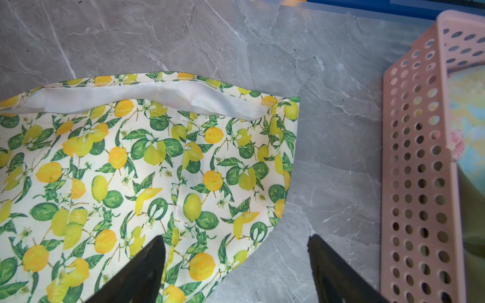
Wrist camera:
- If this photo were rotated a quarter turn anticlockwise, which part would the basket at <421, 248> end up in, top or bottom?
- top
- Do you agree or disagree: the gripper isn't to the right of the lemon-print skirt at <134, 157> in the wrist camera image.
- disagree
- Suppose the image were accidentally flipped left-to-right. On which side of centre would the basket at <421, 248> then be, right or left?
- left
